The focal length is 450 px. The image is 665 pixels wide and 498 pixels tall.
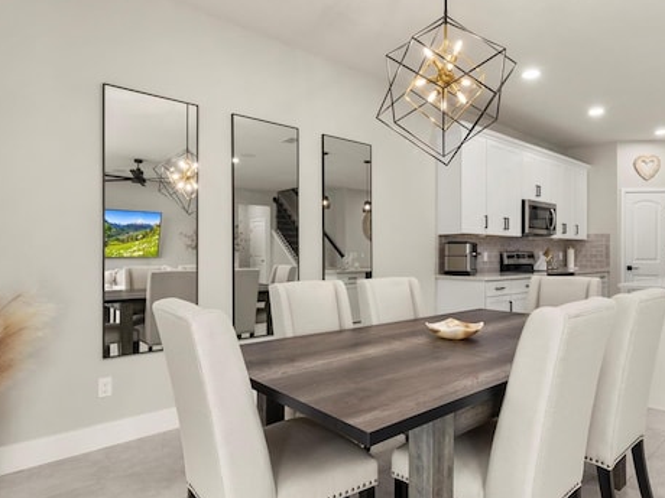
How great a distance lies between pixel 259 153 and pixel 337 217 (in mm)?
806

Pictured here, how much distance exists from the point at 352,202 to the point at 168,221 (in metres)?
1.48

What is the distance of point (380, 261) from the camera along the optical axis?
403cm

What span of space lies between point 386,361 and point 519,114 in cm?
434

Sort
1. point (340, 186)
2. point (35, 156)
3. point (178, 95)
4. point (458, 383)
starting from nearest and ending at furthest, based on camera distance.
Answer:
1. point (458, 383)
2. point (35, 156)
3. point (178, 95)
4. point (340, 186)

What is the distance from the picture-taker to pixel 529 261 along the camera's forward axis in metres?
5.30

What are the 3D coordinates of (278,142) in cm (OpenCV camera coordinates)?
(-39, -80, 345)

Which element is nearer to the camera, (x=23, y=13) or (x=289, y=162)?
(x=23, y=13)

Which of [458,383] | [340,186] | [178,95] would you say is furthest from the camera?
[340,186]

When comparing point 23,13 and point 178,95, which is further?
point 178,95

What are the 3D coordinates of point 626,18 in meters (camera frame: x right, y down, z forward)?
(1.97, -1.55, 2.85)

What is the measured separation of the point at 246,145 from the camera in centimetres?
330

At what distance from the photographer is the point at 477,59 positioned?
3584mm

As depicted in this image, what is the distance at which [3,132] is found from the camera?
2.51m

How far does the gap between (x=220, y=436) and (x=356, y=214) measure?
283 cm

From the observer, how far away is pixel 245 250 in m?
3.26

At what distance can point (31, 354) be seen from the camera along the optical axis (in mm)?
2523

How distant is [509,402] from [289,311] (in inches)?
54.9

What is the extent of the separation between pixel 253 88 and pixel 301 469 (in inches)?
109

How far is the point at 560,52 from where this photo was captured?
3.40m

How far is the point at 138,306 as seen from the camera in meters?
2.86

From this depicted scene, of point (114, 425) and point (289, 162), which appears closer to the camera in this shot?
point (114, 425)

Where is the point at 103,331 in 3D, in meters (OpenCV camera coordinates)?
(-1.31, 0.48, 2.74)
